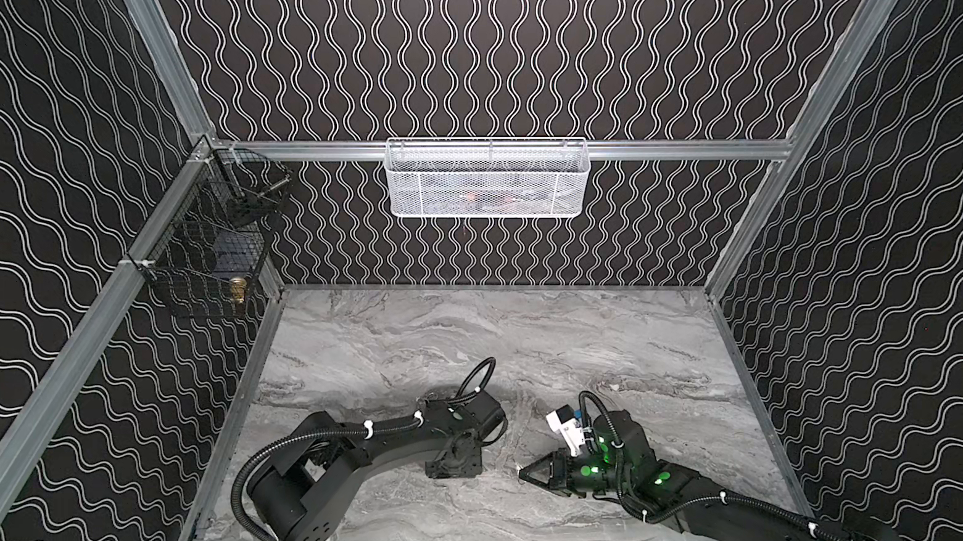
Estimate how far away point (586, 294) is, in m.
1.219
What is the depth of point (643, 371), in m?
1.064
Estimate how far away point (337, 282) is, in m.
1.265
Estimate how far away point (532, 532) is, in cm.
84.1
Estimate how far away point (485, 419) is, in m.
0.741
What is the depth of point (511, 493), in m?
0.883
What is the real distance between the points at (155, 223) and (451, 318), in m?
0.632
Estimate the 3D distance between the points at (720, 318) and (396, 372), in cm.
86.2
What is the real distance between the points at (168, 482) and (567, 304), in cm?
94.5
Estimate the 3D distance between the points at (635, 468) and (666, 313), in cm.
63.9
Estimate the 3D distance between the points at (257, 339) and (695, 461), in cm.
105.9
